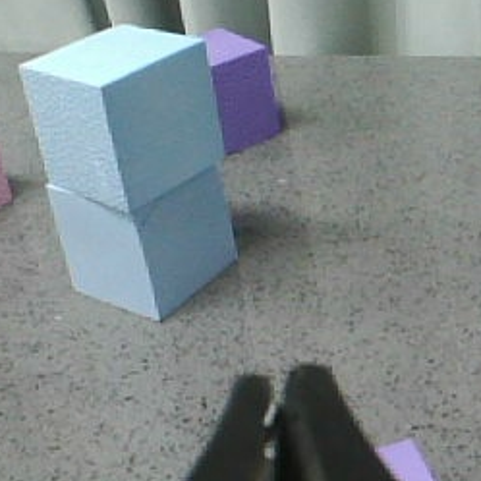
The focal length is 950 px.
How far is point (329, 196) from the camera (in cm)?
53.0
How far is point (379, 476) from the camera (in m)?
0.088
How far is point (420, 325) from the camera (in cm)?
41.7
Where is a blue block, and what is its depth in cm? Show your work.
Position in the image: (120, 99)
Endpoints: (40, 140), (213, 94)
Size in the image = sqrt((213 - 40)^2 + (140 - 94)^2) = 179 px
Physical size ≈ 8.1 cm
Distance from the camera = focal length * physical size / size in the image = 950 * 8.1 / 179 = 43.0 cm
